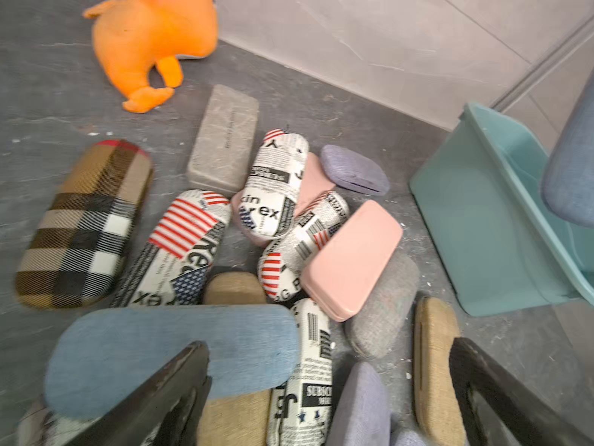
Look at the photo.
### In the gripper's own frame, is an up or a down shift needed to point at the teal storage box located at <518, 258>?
down

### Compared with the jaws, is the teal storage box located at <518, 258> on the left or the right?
right

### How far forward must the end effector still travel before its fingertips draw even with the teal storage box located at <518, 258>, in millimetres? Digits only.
216

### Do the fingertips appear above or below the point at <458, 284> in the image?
below

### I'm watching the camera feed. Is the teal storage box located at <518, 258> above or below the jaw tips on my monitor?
above

